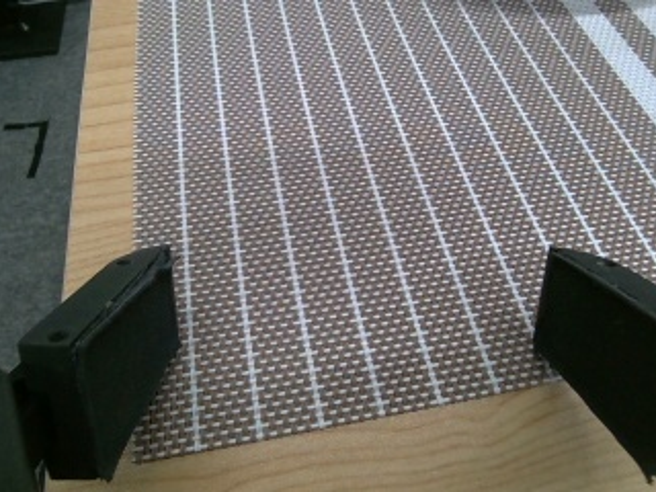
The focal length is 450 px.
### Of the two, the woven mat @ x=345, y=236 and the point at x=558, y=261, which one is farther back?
woven mat @ x=345, y=236

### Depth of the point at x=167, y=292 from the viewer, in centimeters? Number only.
8.5

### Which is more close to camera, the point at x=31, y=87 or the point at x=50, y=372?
point at x=50, y=372

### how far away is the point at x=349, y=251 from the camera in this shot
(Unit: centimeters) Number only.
11.3

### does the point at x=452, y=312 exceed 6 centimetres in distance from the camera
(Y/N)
Y

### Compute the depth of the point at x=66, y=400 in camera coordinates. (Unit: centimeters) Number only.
6.0

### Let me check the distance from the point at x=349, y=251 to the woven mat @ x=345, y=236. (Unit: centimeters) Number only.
0.4

